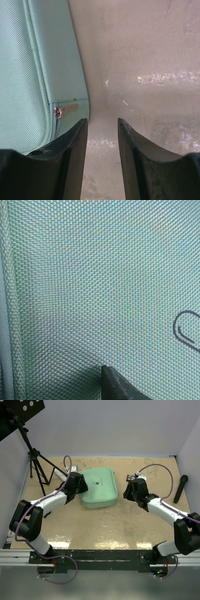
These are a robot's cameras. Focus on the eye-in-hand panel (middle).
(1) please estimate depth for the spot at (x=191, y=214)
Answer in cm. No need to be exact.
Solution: 18 cm
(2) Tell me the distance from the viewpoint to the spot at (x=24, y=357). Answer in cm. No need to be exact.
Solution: 13 cm
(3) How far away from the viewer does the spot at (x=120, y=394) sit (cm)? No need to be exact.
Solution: 10 cm
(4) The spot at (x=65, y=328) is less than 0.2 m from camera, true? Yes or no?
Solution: Yes
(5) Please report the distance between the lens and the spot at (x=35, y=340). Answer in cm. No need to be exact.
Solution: 13 cm
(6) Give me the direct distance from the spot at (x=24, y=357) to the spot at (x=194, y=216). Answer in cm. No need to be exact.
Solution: 12 cm
